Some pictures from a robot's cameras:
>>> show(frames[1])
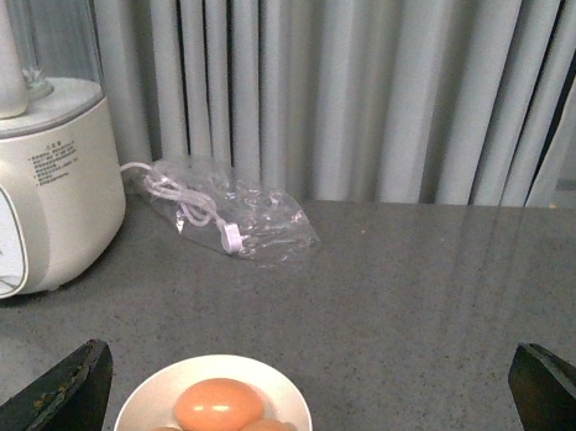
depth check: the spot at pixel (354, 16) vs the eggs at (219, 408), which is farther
the spot at pixel (354, 16)
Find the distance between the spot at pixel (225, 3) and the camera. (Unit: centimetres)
~56.9 centimetres
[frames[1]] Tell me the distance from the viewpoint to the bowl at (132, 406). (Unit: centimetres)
~29.9 centimetres
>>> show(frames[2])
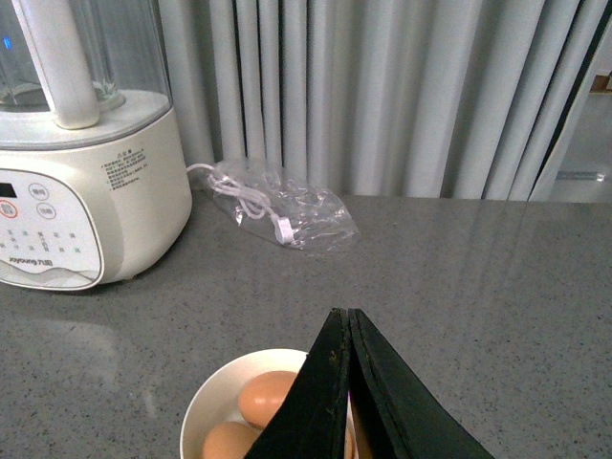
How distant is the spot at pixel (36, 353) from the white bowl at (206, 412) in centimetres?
~19.7 centimetres
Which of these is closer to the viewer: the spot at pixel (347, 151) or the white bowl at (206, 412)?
the white bowl at (206, 412)
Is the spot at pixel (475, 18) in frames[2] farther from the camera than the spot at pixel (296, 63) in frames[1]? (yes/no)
no
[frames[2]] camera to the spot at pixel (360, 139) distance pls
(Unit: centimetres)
~59.8 centimetres
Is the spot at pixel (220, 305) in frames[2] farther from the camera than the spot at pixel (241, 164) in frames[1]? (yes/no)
no
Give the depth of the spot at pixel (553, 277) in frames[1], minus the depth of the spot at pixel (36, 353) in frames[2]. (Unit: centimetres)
19.3 centimetres
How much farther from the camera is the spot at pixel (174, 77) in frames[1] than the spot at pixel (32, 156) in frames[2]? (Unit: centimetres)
29.8 centimetres
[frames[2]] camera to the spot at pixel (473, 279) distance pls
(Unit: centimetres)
~44.4 centimetres
